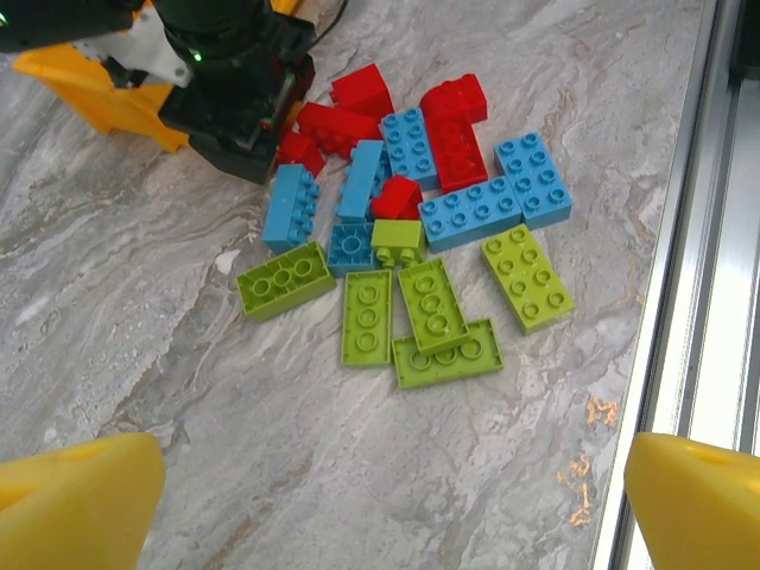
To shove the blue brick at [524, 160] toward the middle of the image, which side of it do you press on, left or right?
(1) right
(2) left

(1) right

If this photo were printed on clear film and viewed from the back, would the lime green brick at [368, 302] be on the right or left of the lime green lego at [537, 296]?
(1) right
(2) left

(1) right

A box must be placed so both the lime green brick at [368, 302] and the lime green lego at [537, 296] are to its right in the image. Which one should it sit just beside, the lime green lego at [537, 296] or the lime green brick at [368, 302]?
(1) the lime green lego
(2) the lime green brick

(2) the lime green brick

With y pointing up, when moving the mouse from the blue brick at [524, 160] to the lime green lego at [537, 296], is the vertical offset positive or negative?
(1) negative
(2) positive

(1) negative

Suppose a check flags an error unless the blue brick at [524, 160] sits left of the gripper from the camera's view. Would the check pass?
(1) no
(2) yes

(1) no

